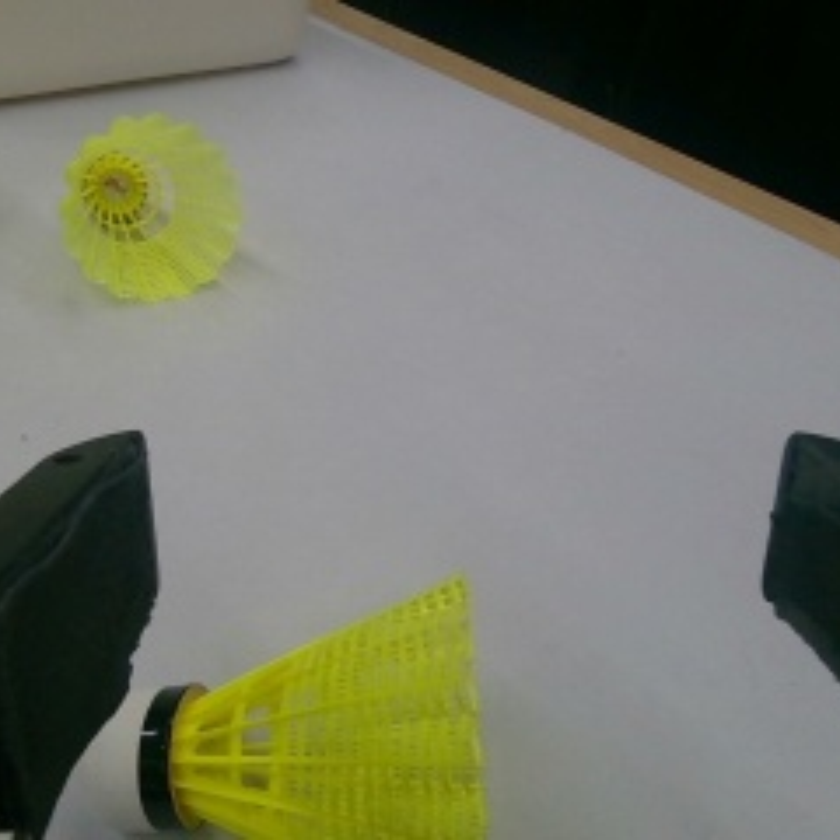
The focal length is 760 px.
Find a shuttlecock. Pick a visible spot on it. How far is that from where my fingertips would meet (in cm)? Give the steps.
Where the fingertips would meet: pixel (454, 478), depth ≈ 11.2 cm
Shuttlecock: pixel (152, 208), depth ≈ 27.9 cm
Ahead = object depth - fingertip depth = 27.9 - 11.2 = 16.7 cm
Right of the fingertips ≈ -9.8 cm
Down from the fingertips ≈ -8.7 cm
Distance = sqrt(ahead^2 + right^2 + down^2) = sqrt(16.7^2 + (-9.8)^2 + (-8.7)^2) = 21.2 cm
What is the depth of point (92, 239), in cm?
27.1
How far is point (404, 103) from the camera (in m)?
0.460
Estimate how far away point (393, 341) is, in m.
0.285
